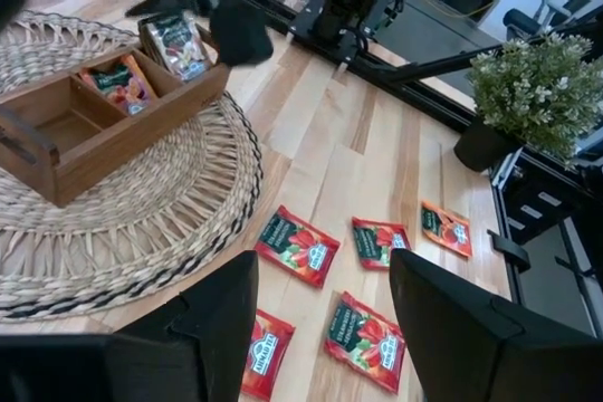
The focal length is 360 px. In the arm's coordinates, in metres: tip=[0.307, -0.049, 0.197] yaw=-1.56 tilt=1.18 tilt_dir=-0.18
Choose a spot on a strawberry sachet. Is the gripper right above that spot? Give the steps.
Strawberry sachet: at (299, 249)
Spot straight below the gripper: below the picture
Offset right in the picture ~ 0.078 m
Offset up in the picture ~ 0.159 m
Picture right, in the arm's axes = (cos(yaw), sin(yaw)) = (cos(-1.56), sin(-1.56)) = (0.011, -1.000)
Picture up, in the arm's axes = (-sin(yaw), cos(yaw)) = (1.000, 0.011)
Move = offset right * picture right + offset up * picture up = 0.078 * (0.011, -1.000) + 0.159 * (1.000, 0.011) = (0.160, -0.076) m
Goal = tip + move = (0.307, -0.049) + (0.160, -0.076) = (0.467, -0.125) m
Length of the move = sqrt(0.160**2 + (-0.076)**2) = 0.177 m
Lined up (within 0.02 m)? 0.177 >= 0.02, so no
